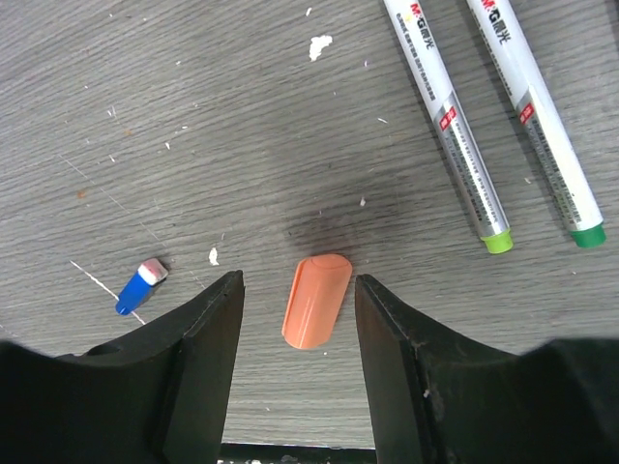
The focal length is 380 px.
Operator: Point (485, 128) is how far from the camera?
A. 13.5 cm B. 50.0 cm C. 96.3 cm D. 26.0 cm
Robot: A
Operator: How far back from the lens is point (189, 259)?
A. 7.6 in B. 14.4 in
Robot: A
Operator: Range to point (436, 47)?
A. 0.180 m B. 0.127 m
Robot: B
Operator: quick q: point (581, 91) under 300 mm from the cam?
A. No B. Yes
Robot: B
